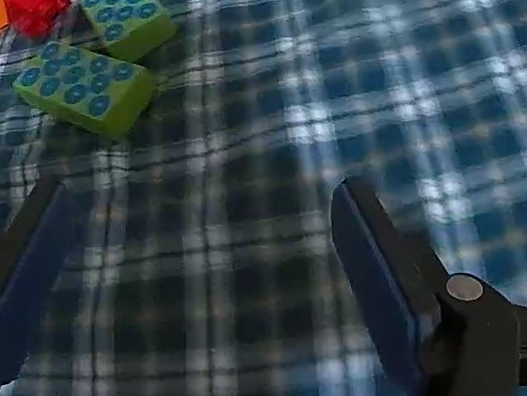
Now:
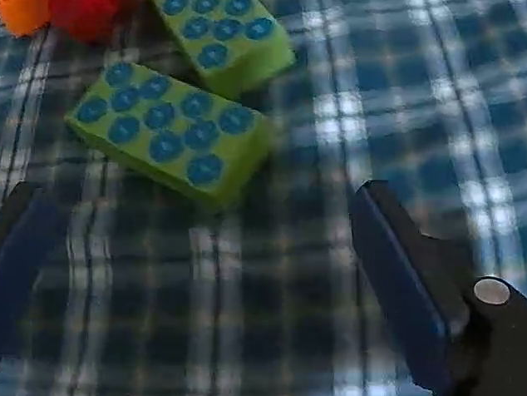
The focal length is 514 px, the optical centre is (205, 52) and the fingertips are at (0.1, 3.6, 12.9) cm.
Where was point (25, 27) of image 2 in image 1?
out of view
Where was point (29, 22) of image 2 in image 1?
out of view
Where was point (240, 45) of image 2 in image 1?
[133, 23]
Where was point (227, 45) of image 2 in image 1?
[124, 24]
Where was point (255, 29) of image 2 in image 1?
[145, 11]
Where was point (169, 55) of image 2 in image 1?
[92, 39]
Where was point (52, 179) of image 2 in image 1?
[10, 134]
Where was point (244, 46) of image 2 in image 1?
[135, 23]
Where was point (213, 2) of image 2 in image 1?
out of view
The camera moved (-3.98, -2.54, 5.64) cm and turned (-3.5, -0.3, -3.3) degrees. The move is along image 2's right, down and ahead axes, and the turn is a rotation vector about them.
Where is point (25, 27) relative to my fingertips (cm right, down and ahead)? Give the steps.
Same point in image 1: out of view, so can't triangulate
Estimated depth ~ 20.9 cm
Right of the camera ~ -7.7 cm
Down from the camera ~ -1.1 cm
From the fingertips = (right, down, depth) - fingertips = (-7.7, -1.1, 20.9) - (0.1, 3.6, 12.9) = (-7.8, -4.7, 8.0) cm
If I closed now, would that point be between the fingertips? no
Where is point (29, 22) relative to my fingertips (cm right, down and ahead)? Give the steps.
Same point in image 1: out of view, so can't triangulate
Estimated depth ~ 20.9 cm
Right of the camera ~ -7.5 cm
Down from the camera ~ -1.3 cm
From the fingertips = (right, down, depth) - fingertips = (-7.5, -1.3, 20.9) - (0.1, 3.6, 12.9) = (-7.6, -4.9, 8.0) cm
If I closed now, would that point be between the fingertips? no
